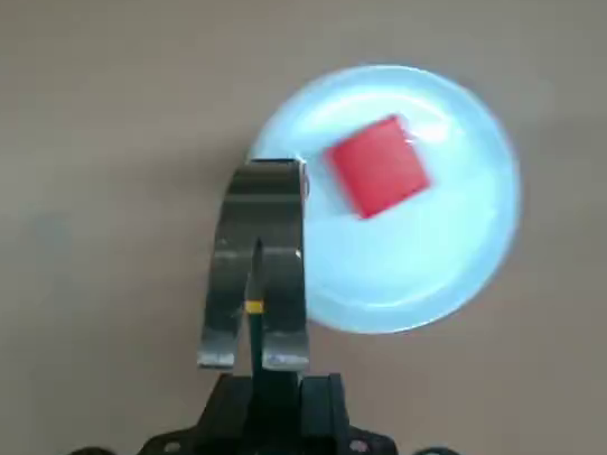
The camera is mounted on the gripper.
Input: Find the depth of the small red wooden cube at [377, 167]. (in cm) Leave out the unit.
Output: 28
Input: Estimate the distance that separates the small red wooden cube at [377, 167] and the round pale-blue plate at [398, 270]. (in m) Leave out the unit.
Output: 0.08
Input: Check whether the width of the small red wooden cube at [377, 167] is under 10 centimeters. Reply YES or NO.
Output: YES
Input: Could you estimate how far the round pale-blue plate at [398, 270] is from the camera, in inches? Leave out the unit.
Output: 13
